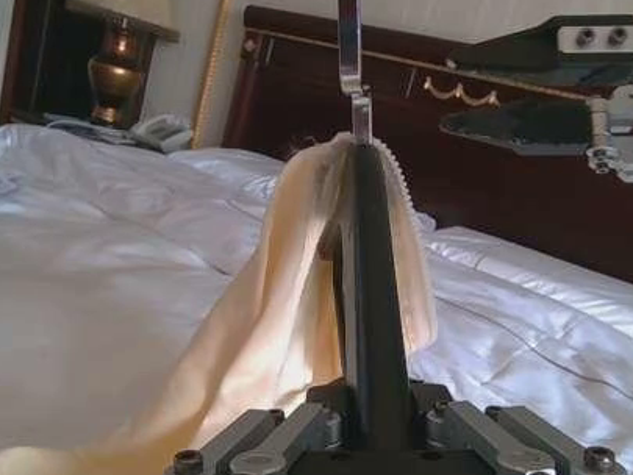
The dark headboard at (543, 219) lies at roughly 68.1 inches from the camera.
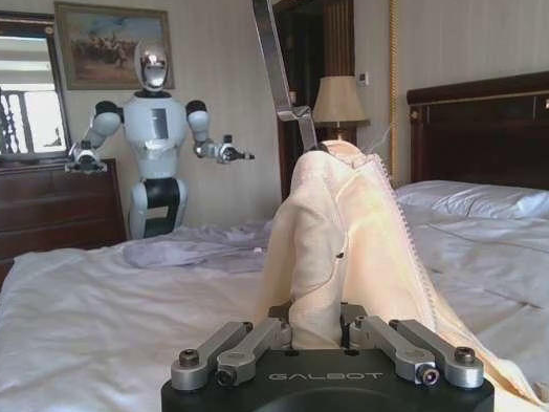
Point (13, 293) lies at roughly 45.6 inches from the camera.
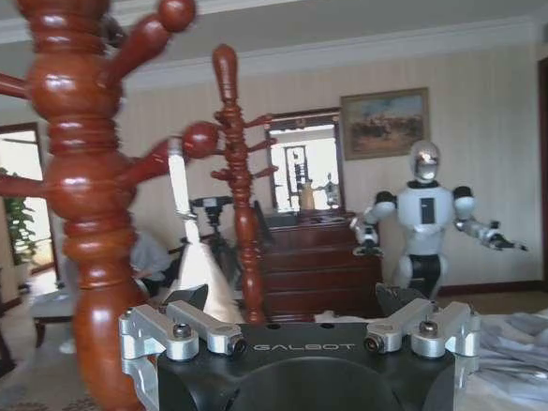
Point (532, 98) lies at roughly 130.8 inches from the camera.
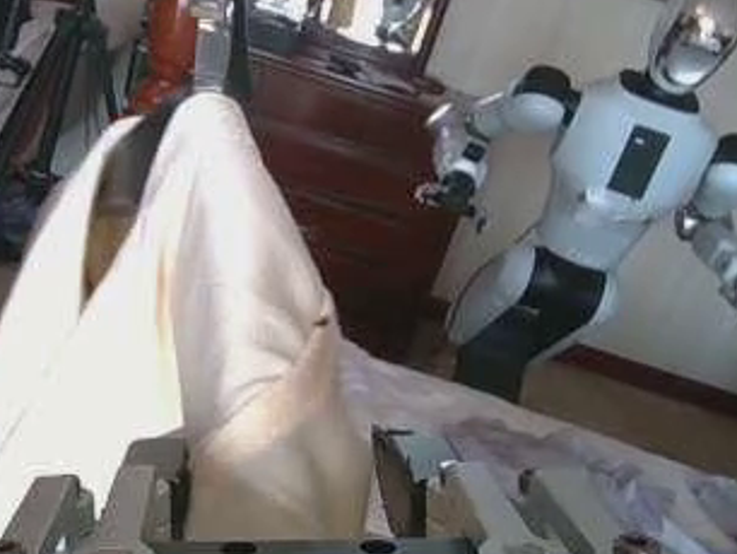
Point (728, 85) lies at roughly 139.4 inches from the camera.
